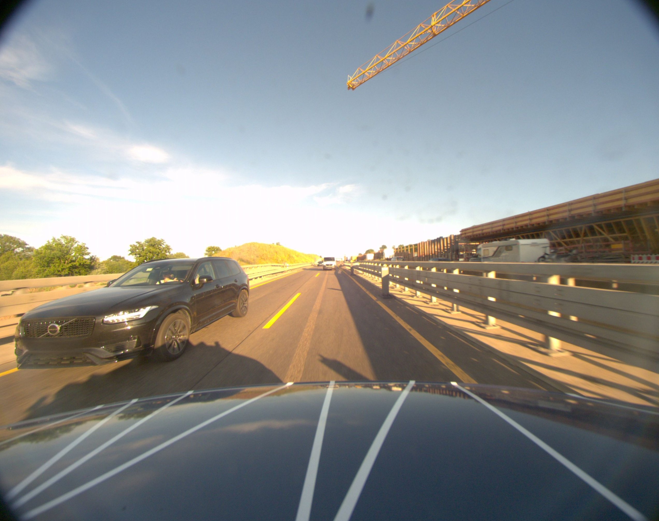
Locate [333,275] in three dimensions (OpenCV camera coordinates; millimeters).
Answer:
(513, 1577, 24708)

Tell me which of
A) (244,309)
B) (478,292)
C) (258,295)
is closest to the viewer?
(478,292)

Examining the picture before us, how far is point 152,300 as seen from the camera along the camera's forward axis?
13.4 feet

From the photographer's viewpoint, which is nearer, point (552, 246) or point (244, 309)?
point (244, 309)

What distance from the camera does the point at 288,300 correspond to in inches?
401

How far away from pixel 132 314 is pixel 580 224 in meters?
28.4

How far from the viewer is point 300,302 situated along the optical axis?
9.67m

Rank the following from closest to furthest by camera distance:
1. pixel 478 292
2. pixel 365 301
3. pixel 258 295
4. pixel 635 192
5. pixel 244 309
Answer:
pixel 478 292 < pixel 244 309 < pixel 365 301 < pixel 258 295 < pixel 635 192

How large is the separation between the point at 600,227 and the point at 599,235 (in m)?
3.15

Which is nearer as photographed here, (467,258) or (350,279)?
(350,279)

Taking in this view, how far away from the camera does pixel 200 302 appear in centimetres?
478

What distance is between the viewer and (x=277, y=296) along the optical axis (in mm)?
11564

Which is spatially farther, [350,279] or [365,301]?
[350,279]

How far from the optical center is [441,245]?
4081cm

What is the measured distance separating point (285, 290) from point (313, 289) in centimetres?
163

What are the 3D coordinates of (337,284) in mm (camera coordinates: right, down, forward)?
(565, 1606, 16117)

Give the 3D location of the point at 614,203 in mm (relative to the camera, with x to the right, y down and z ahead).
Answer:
(19163, -3802, 15589)

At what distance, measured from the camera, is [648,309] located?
232 inches

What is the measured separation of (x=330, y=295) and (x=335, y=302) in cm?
209

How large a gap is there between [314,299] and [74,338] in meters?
7.65

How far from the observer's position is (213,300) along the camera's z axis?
5.30 meters

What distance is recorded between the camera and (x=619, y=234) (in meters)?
17.0

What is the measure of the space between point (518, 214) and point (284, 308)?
26593mm
